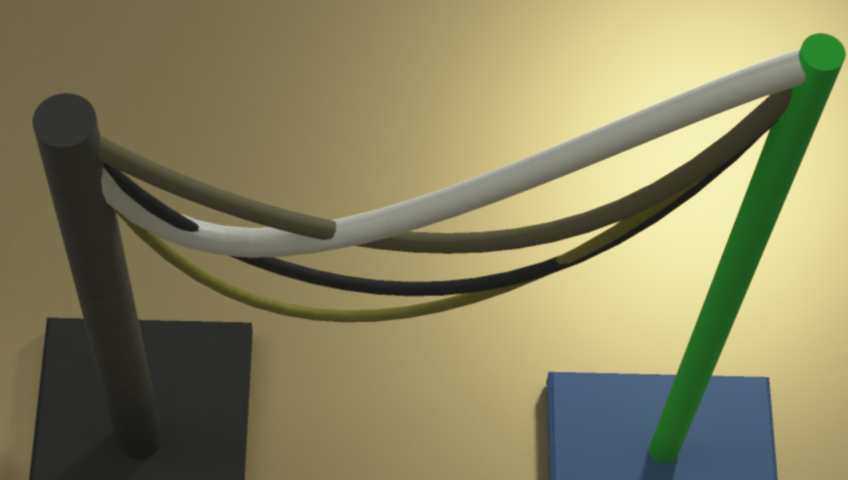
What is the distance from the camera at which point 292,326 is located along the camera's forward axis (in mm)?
896

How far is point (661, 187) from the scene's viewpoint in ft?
2.125

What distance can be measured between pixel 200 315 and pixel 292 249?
224 millimetres

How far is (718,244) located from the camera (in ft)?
3.037

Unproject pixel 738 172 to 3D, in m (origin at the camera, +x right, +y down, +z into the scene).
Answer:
(0.154, -0.033, 0.945)

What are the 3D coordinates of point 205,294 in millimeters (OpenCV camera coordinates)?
(-102, 25, 902)

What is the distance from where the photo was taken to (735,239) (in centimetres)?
67.6

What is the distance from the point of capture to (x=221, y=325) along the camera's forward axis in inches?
34.57

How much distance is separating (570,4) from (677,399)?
0.269m

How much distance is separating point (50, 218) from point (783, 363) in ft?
1.154

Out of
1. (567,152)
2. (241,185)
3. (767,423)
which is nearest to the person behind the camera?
(567,152)

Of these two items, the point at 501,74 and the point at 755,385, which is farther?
the point at 501,74

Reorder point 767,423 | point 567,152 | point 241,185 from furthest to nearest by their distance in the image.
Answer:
point 241,185
point 767,423
point 567,152

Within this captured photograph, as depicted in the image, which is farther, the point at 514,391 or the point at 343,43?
the point at 343,43

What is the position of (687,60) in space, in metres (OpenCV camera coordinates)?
(0.133, -0.091, 0.975)

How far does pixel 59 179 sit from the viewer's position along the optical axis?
0.630m

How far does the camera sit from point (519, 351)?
895 mm

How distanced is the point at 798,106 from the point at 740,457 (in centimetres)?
29.9

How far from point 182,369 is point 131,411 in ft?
0.229

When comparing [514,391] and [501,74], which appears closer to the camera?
[514,391]

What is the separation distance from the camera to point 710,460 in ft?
2.811

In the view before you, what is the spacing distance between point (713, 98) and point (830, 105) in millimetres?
388

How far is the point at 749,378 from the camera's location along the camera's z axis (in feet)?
2.876
